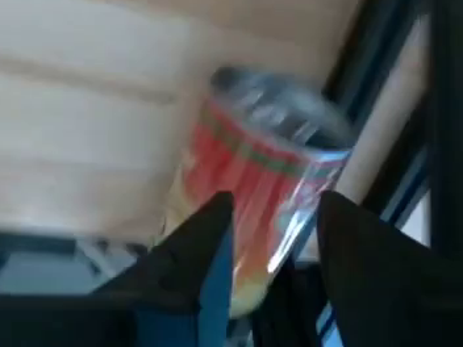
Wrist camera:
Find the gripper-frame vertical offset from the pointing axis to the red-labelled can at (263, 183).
2.4cm down

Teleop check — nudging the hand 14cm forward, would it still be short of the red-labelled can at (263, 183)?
no

